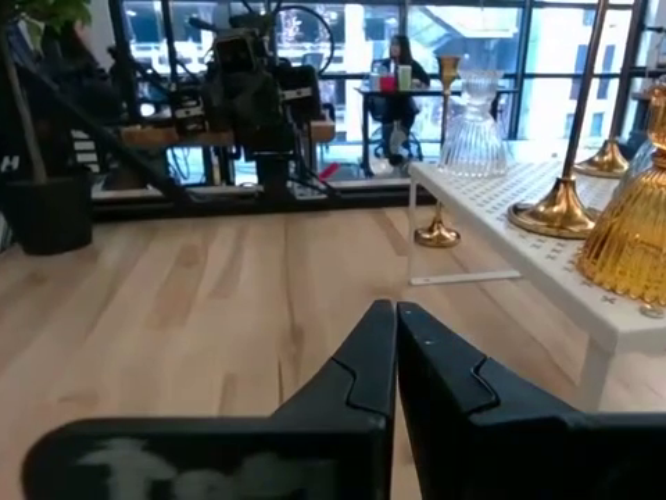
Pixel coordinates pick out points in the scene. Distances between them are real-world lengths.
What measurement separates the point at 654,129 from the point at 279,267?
1.406ft

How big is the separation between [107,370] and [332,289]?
229 millimetres

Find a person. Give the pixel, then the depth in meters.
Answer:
(400, 68), 3.232 meters

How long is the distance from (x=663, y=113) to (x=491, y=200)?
15.5cm

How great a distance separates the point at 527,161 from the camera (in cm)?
45.8

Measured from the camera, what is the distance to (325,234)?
2.152 ft

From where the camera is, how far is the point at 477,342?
15.70 inches

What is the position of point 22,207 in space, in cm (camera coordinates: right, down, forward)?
(-38.8, -5.3, 58.4)

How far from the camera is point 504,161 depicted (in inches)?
16.10

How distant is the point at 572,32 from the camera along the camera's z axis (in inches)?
131.19

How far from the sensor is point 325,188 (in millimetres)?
768

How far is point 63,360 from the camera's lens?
39.6cm

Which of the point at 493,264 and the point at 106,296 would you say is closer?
the point at 106,296

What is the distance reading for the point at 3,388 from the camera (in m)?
0.37

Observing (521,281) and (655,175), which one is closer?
(655,175)

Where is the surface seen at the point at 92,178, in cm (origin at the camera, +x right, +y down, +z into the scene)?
(-33.4, -10.0, 64.3)

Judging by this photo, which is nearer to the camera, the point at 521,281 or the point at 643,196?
the point at 643,196

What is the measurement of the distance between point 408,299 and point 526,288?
13.7cm
